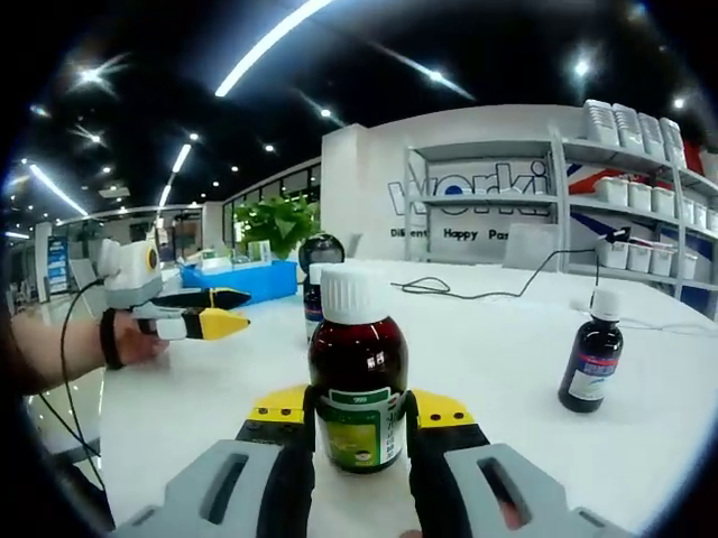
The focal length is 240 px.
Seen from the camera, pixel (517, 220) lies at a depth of 2.114 m.
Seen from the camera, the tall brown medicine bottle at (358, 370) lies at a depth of 0.085 m.
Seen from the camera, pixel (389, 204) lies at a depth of 3.044 m.
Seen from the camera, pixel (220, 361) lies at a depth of 0.223 m.
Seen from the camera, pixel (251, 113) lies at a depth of 2.492 m.
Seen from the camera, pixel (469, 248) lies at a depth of 2.498 m.
